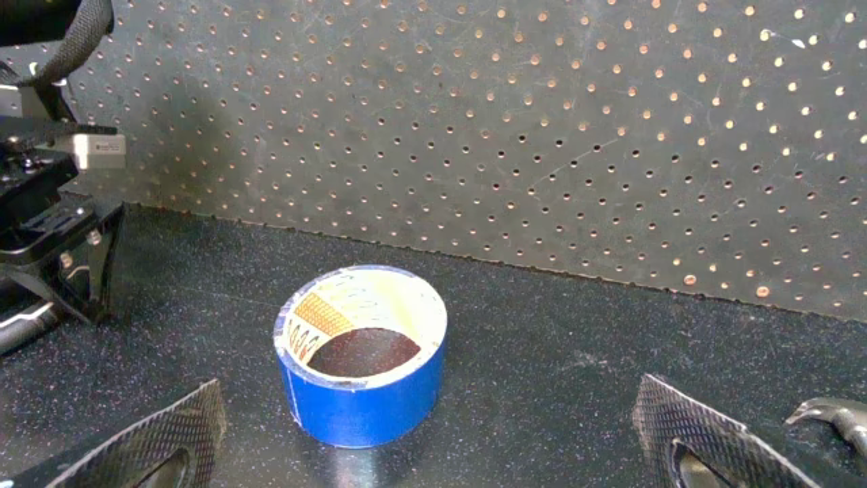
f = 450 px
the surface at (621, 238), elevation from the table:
3.8 centimetres
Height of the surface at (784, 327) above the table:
0.0 centimetres
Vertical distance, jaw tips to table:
13.2 centimetres
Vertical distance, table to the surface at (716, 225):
5.8 centimetres
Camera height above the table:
21.5 centimetres
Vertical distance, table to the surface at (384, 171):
6.4 centimetres
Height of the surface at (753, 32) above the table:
17.7 centimetres
